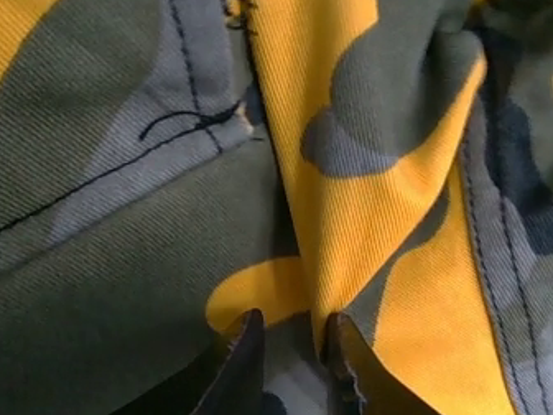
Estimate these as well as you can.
The remaining forward travel before the fingers are even with the cloth located at [124, 101] is 1.0 cm.
Centering the tool tip on the cloth located at [124, 101] calls for a sideways translation of 2.8 cm left.
